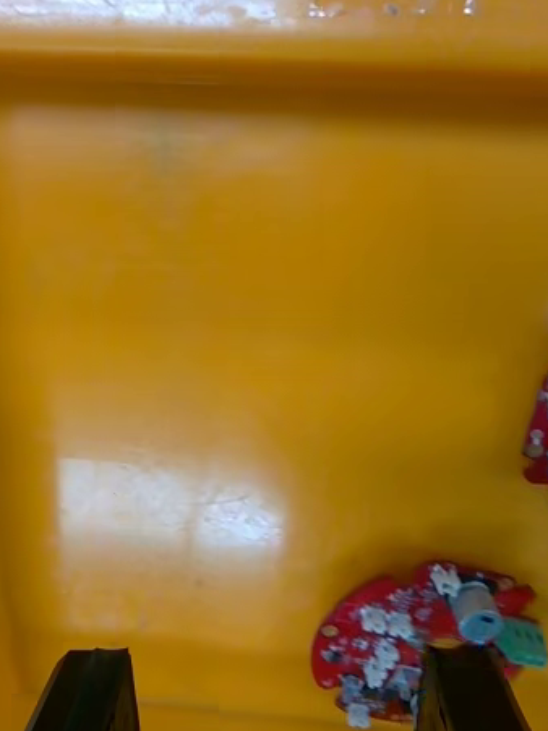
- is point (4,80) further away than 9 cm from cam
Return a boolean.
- True
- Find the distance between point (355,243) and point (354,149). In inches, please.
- About 1.1 in
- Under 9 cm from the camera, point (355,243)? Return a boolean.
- False
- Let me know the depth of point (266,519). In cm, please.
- About 24.9 cm
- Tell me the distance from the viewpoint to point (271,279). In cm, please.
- About 21.0 cm
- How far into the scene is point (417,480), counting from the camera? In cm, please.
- About 23.4 cm
